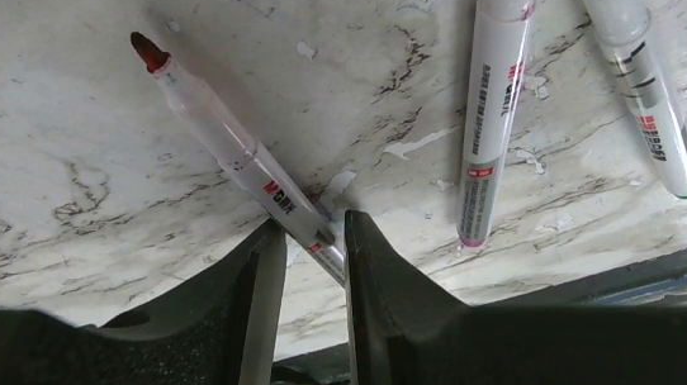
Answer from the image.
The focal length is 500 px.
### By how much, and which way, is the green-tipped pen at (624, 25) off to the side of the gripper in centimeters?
right 5.8

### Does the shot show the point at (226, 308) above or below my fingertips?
below

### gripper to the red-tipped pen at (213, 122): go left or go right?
left

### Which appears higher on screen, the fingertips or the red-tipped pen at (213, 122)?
the red-tipped pen at (213, 122)

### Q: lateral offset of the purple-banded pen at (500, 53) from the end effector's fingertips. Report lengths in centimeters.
right 3.6

